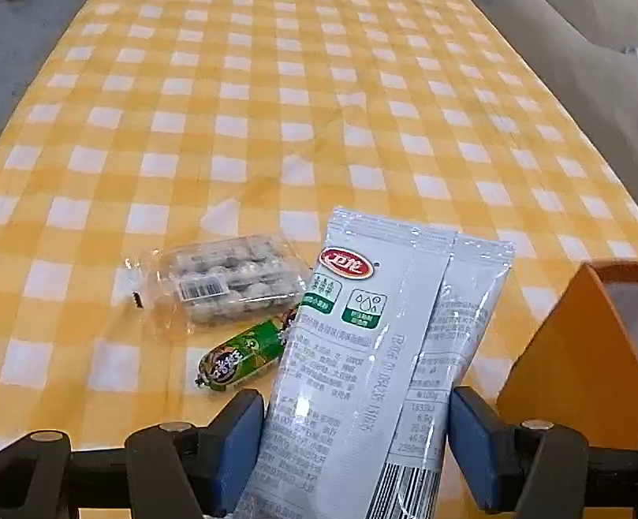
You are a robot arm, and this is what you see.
1. Is the surface at column 374, row 454 nearer than 0.3 metres to the camera or not?
Yes
2. Tell me which of the surface at column 446, row 159 and the surface at column 332, row 396 is more distant from the lens.
surface at column 446, row 159
3. need distance the surface at column 446, row 159 to the surface at column 321, row 6
I need it in metres. Digits only.
0.365
4. The surface at column 8, row 89 is less than 0.57 metres from camera, true?
No
